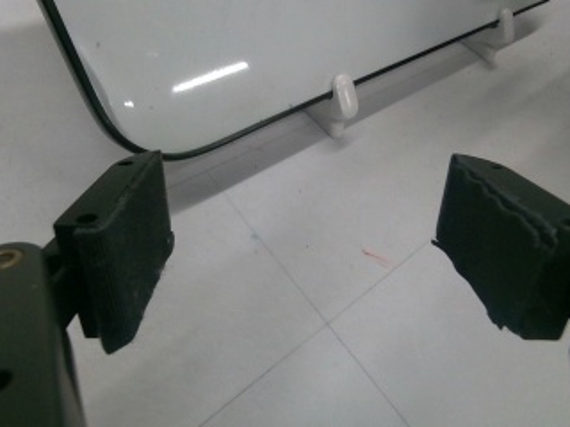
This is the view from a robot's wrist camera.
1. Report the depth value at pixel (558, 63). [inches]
12.7 in.
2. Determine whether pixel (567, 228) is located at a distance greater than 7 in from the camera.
No.
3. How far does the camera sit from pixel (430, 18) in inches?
9.2 in.
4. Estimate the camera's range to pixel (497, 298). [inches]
3.4 in.
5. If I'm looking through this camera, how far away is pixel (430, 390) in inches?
6.1 in.
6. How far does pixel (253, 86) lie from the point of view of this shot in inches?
6.7 in.
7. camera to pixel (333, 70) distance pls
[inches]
7.7 in.
